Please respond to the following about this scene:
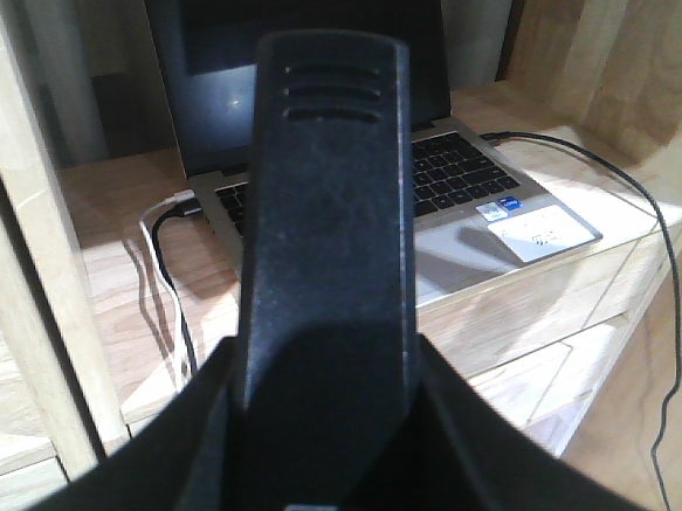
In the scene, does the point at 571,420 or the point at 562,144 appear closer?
the point at 562,144

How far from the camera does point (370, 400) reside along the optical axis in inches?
3.80

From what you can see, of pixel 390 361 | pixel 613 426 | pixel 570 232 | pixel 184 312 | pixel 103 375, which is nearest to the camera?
pixel 390 361

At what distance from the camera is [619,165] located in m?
0.635

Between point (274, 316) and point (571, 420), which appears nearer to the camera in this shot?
point (274, 316)

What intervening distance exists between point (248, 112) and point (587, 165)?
0.367 m

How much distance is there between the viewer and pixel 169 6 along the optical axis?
0.485 m

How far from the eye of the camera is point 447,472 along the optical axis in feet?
0.295

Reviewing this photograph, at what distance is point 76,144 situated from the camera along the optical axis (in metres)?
0.642

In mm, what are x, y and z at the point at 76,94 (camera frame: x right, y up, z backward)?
(-286, 175, -608)

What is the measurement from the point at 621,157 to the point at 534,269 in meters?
0.239

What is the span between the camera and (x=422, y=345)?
0.390 feet

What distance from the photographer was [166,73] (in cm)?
50.2

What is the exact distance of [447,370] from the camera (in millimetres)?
107

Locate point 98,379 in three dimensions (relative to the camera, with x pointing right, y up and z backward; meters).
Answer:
(-0.146, -0.075, -0.348)

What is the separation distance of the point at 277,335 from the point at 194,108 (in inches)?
18.49

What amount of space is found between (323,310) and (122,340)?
359 mm

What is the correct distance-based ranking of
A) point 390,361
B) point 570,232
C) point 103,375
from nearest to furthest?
point 390,361, point 103,375, point 570,232

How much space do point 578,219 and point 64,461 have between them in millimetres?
460

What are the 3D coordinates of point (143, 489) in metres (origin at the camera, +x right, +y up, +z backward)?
(-0.023, -0.027, -0.067)

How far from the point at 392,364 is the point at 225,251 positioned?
395 mm

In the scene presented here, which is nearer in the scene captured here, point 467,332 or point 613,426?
point 467,332

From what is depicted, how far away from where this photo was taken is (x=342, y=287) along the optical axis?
0.101 meters
